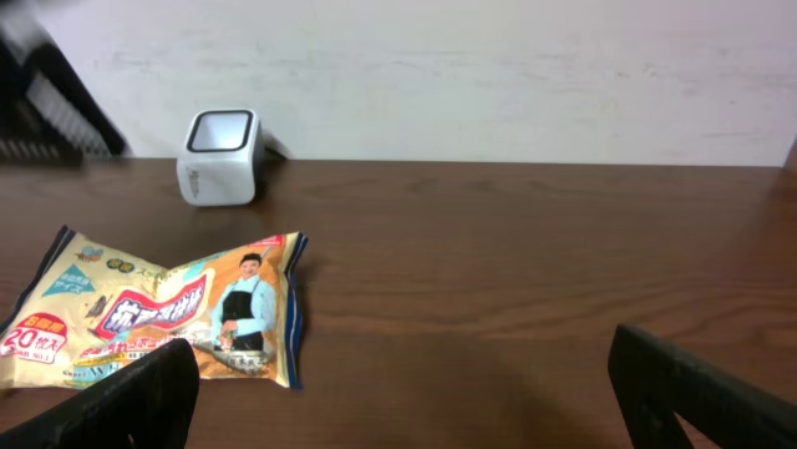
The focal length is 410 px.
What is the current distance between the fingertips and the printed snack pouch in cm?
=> 30.8
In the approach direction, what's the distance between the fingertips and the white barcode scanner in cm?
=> 38.5
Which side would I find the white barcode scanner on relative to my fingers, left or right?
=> left
